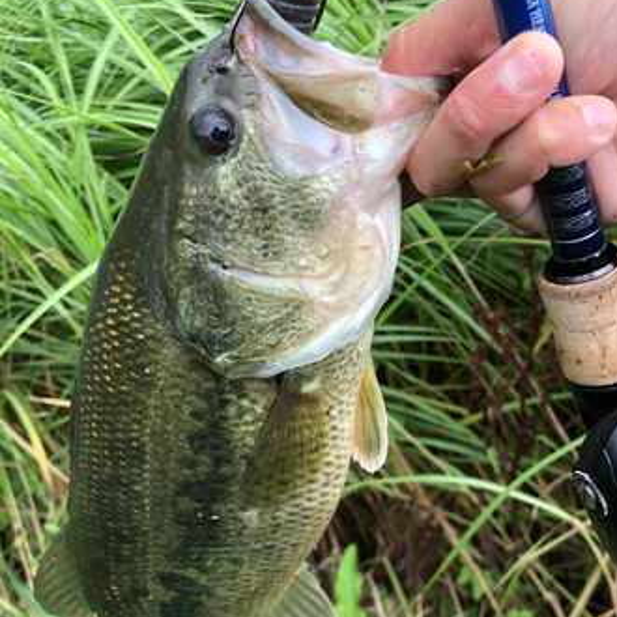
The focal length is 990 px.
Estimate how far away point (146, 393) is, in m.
0.298
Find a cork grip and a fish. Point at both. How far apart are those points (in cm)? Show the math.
Cork grip: pixel (597, 328), depth ~ 28.0 cm
Fish: pixel (230, 391), depth ~ 29.8 cm
Gap across the image ~ 10.8 cm
Depth gap = 29.8 - 28.0 = 1.8 cm
Straight-line distance = sqrt(gap across the image**2 + depth gap**2) = sqrt(10.8**2 + 1.8**2) = 10.9 cm
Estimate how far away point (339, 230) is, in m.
0.279
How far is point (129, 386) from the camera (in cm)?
29.9
